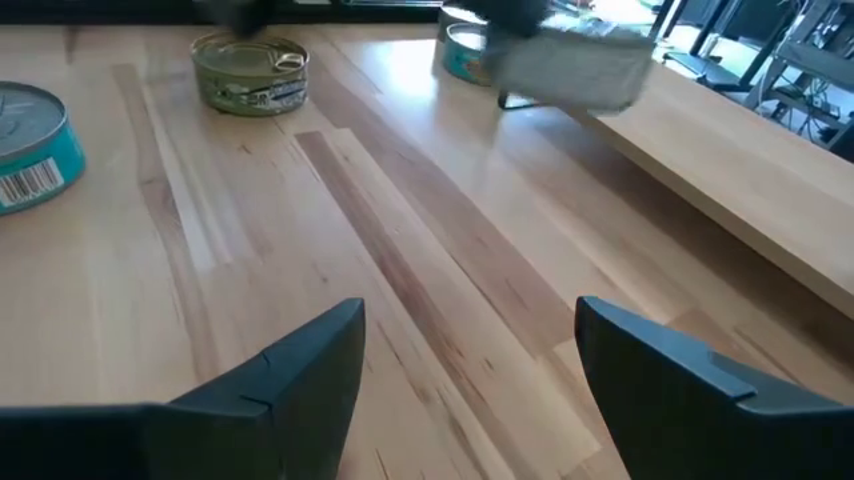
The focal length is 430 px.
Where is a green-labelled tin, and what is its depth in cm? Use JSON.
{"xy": [250, 71], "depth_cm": 32.1}
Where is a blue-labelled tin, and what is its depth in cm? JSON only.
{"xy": [43, 160], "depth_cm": 22.3}
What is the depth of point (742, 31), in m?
2.934
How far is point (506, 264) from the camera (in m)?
0.264
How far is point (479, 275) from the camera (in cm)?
25.3
